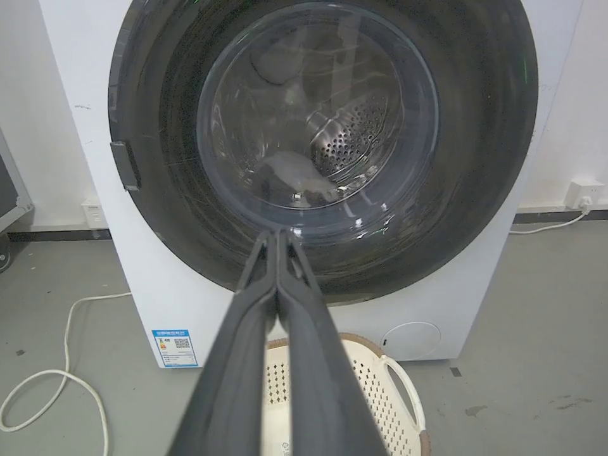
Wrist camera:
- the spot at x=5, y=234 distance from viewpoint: 94.3 cm.
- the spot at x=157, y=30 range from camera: 30.1 cm.
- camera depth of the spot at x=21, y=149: 89.9 cm.
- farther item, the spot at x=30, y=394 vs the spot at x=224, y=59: The spot at x=30, y=394.
